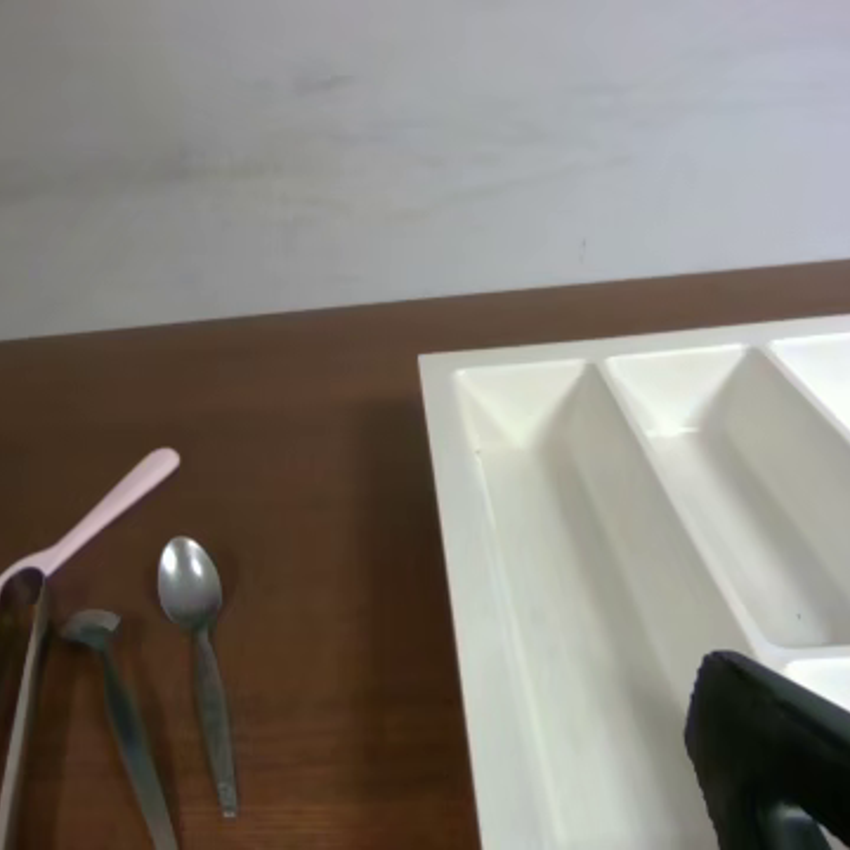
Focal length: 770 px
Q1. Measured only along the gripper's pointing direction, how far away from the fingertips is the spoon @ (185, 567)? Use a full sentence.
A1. Only counting the approach direction, the spoon @ (185, 567) is forward of the fingertip plane by 20.0 centimetres.

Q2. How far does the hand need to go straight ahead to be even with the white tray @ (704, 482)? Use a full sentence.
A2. For the fingertips to be even with the white tray @ (704, 482), the arm must advance 26.0 centimetres.

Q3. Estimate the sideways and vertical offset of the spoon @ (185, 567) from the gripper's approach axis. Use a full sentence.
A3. The sideways and vertical offset from the gripper's axis to the spoon @ (185, 567) is 6.4 centimetres to the left and 12.8 centimetres down.

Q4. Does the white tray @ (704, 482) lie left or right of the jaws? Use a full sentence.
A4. To line up with the white tray @ (704, 482), the gripper must shift right.

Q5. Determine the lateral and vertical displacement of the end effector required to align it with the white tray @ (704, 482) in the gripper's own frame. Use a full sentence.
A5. To line the gripper up with the white tray @ (704, 482) in its own frame, it should move 18.5 centimetres to the right and 12.1 centimetres down.

